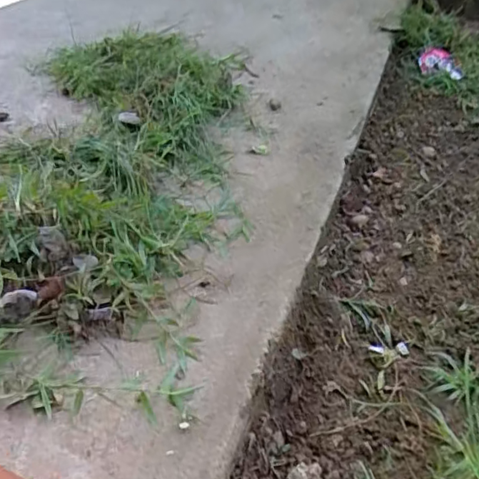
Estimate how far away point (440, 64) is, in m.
1.520
